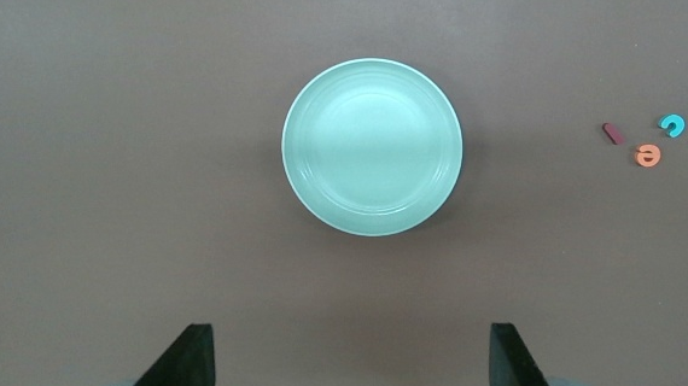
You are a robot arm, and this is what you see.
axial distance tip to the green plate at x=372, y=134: 36.8 centimeters.
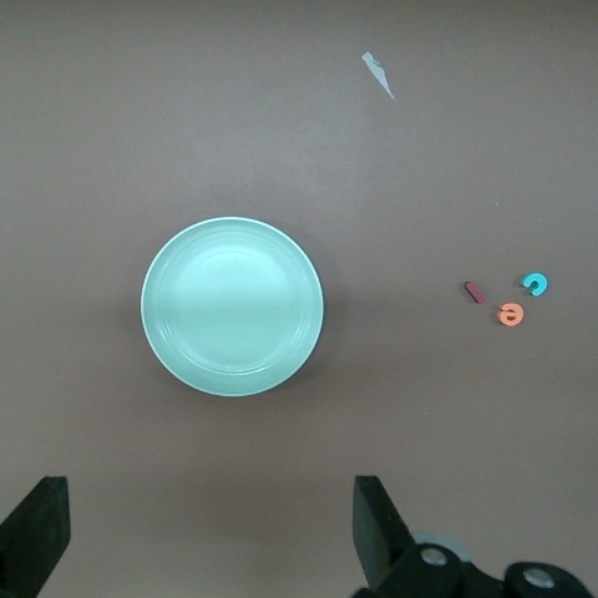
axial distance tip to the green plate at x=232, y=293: 37.9 centimeters.
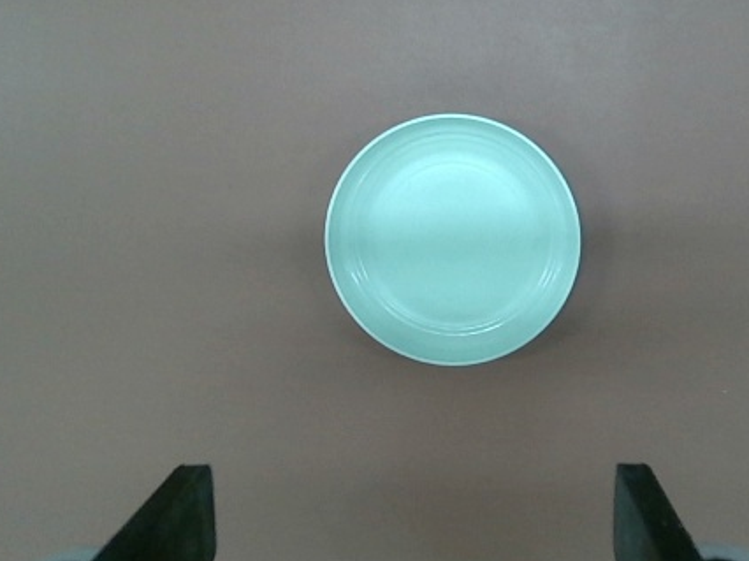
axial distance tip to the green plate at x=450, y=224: 38.2 centimeters.
